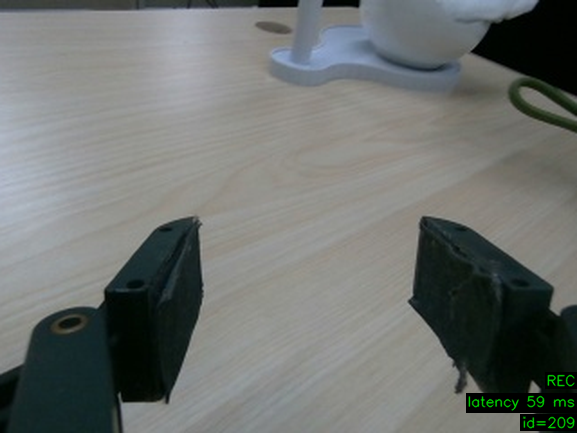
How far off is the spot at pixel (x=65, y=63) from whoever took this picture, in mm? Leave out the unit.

315

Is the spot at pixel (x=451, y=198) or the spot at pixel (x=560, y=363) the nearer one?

spot at pixel (x=560, y=363)

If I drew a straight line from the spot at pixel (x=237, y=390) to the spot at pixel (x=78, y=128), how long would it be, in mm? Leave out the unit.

197

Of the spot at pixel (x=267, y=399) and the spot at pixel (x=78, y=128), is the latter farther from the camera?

yes

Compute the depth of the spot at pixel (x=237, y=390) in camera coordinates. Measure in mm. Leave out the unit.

139

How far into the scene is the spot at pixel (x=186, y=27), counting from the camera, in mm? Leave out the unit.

437

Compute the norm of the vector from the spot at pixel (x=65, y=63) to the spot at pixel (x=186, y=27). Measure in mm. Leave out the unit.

165

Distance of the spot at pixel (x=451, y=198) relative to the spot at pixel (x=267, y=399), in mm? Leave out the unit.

186

